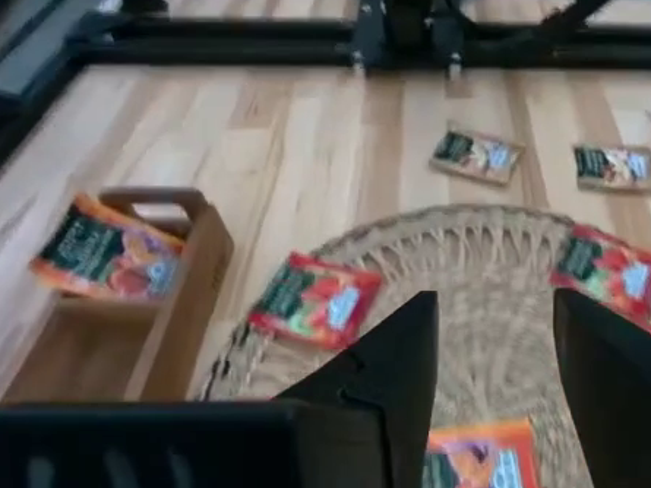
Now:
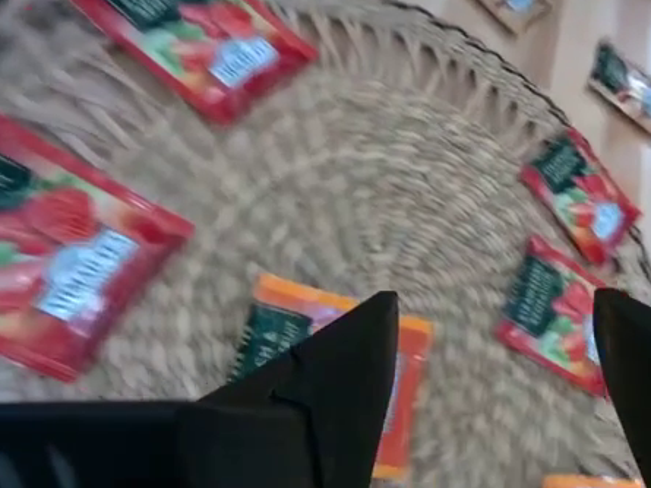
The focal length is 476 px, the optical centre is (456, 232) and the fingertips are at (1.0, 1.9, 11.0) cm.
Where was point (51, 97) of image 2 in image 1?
[256, 380]
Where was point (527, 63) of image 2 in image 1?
[523, 197]
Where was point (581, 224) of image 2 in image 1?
[616, 293]
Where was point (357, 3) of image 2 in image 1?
[393, 230]
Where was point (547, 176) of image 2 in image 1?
[572, 271]
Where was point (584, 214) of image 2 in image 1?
[614, 284]
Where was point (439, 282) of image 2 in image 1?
[524, 387]
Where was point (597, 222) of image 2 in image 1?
[628, 285]
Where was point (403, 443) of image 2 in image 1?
out of view
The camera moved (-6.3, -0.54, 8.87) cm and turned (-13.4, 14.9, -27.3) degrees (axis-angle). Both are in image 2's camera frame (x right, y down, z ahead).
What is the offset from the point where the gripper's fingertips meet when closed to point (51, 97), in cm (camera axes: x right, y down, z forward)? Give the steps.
Same point in image 1: (256, 380)
Lens distortion: small, but the shift is too small to rely on once the turn is undone
Depth ≈ 18.1 cm
Right of the camera ≈ -15.6 cm
Down from the camera ≈ -5.2 cm
Offset = (right, down, depth) - fingertips = (-15.6, -5.2, 18.1) - (1.0, 1.9, 11.0) = (-16.6, -7.1, 7.1) cm
Would closing now pinch that exact spot? no
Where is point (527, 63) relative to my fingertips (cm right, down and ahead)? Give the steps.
Same point in image 1: (523, 197)
Lens distortion: small
Corrected for the turn = (523, 197) rotated by (13.4, -14.9, 27.3) degrees = (439, 92)
Disparity in x = 439 - 527 = -88 px
Pixels from centre = 439 - 456 = -17 px
Depth = (focal length × move right - pixels from centre × move ahead) / disparity = (476 × (-6.3) - (-17) × 8.87) / (-88) = (-2998.8 - (-150.79)) / (-88) = -2848.01 / (-88) = 32.4 cm
Right of the camera = (x - centre x) × depth / focal length = (527 - 456) × 32.4 / 476 = 4.8 cm
Down from the camera = (y - centre y) × depth / focal length = (63 - 232) × 32.4 / 476 = -11.5 cm
Offset = (right, down, depth) - fingertips = (4.8, -11.5, 32.4) - (1.0, 1.9, 11.0) = (3.8, -13.4, 21.4) cm
Would closing now pinch that exact spot? no
